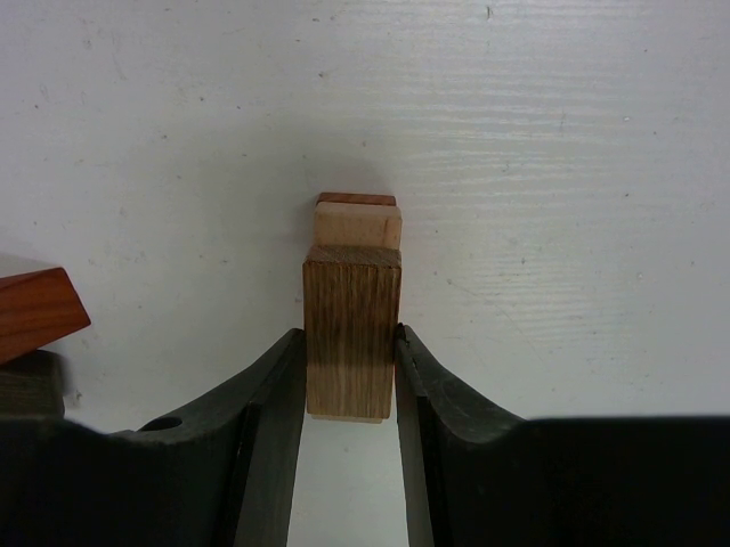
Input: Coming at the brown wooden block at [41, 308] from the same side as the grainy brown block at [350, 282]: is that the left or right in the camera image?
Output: right
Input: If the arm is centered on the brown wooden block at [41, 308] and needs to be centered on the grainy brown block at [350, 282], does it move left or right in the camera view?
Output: right
